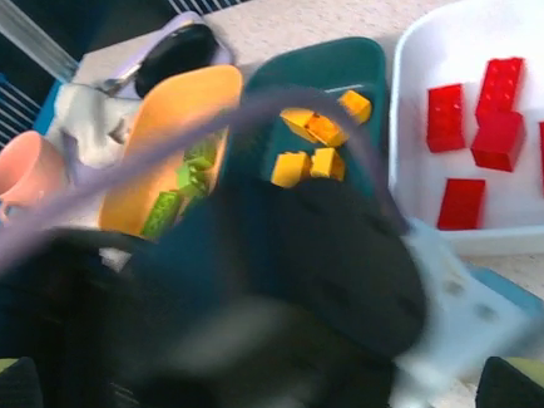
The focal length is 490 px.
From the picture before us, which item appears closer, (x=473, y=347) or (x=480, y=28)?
(x=473, y=347)

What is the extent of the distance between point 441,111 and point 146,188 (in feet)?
1.21

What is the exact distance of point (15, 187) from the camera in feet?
2.23

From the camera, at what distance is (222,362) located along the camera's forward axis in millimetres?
118

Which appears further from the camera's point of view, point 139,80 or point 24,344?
point 139,80

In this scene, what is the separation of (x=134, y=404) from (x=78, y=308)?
1.90 inches

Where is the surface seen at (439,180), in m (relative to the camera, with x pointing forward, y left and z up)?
(0.454, -0.152, 0.022)

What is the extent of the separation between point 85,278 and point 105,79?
2.546 ft

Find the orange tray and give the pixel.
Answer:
(173, 122)

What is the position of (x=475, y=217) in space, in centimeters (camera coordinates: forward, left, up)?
(39.7, -16.2, -1.1)

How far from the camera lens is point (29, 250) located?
0.15 metres

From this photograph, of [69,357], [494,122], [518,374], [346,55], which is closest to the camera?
[518,374]

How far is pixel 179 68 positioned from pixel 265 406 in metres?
0.68

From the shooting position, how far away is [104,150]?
0.69 metres

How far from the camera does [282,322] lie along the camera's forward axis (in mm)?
108

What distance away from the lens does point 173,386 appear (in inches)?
5.03

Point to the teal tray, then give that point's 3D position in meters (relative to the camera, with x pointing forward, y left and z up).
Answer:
[325, 64], at (0.546, -0.059, 0.154)

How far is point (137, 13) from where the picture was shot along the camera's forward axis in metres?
0.83

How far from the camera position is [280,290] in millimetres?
106
